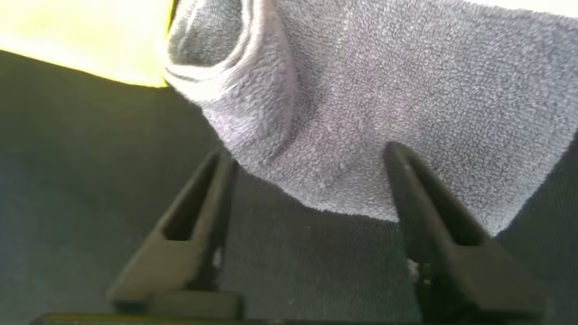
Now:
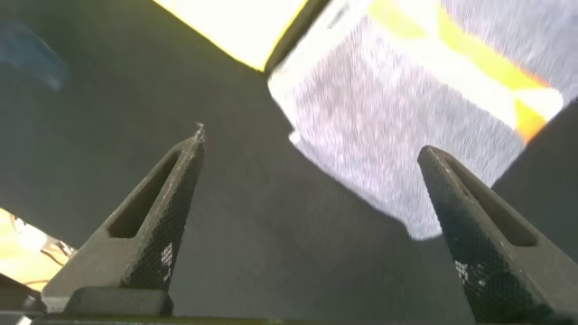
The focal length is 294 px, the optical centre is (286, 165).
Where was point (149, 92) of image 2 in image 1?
[64, 163]
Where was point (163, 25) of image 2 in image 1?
[38, 77]
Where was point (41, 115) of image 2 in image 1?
out of view
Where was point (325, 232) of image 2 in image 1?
[337, 259]
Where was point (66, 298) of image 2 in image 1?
on the gripper
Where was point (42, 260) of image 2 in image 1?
out of view
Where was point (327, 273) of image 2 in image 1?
[360, 308]
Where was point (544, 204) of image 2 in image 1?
out of view
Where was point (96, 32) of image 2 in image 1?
out of view
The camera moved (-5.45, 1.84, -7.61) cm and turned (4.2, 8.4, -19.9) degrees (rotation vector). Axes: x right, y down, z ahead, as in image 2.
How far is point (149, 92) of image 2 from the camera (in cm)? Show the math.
Same point in image 1: (64, 163)
Lens distortion: small
Without the rotation = (64, 163) rotated by (-4.2, -8.4, 19.9) degrees = (3, 92)
Disparity in x = 3 − 149 = -146 px
Pixels from centre = 3 − 286 = -283 px
Depth = (focal length × move right − pixels from centre × move ahead) / disparity = (294 × (-5.45) − (-283) × (-7.61)) / (-146) = (-1602.3 − 2153.63) / (-146) = -3755.93 / (-146) = 25.7 cm
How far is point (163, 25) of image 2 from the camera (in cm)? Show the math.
Same point in image 1: (38, 77)
Lens distortion: small
Without the rotation = (38, 77) rotated by (-4.2, -8.4, 19.9) degrees = (13, -5)
Disparity in x = 13 − 163 = -150 px
Pixels from centre = 13 − 286 = -273 px
Depth = (focal length × move right − pixels from centre × move ahead) / disparity = (294 × (-5.45) − (-273) × (-7.61)) / (-150) = (-1602.3 − 2077.53) / (-150) = -3679.83 / (-150) = 24.5 cm
